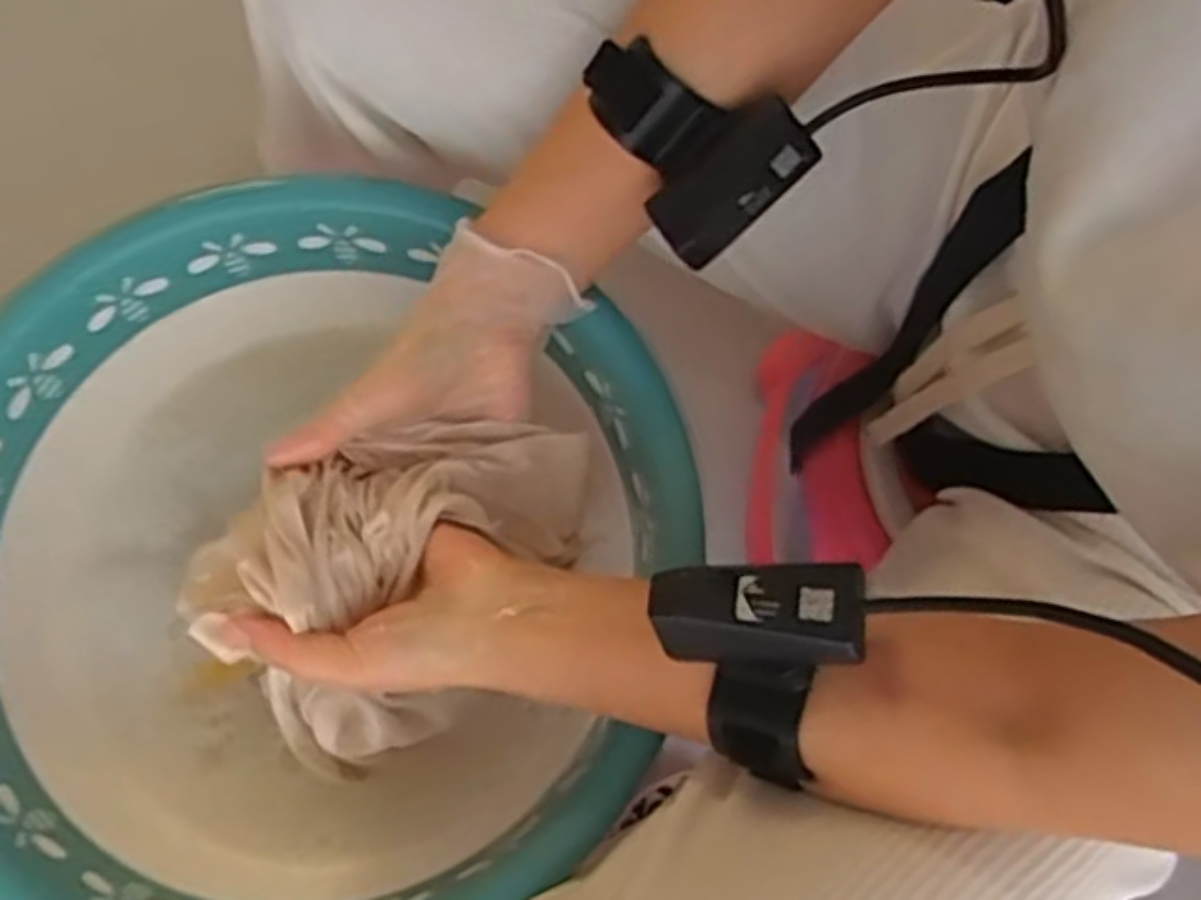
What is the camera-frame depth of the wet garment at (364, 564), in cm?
47.6
